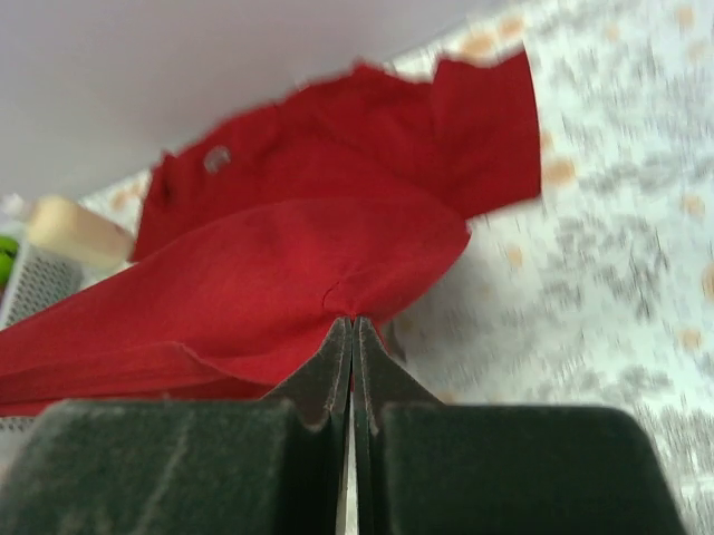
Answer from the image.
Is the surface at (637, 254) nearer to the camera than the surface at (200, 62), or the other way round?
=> The surface at (637, 254)
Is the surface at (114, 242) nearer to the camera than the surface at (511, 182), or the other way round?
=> The surface at (511, 182)
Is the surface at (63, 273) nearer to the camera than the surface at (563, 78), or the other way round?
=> The surface at (563, 78)
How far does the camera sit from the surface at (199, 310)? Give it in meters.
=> 0.250 meters
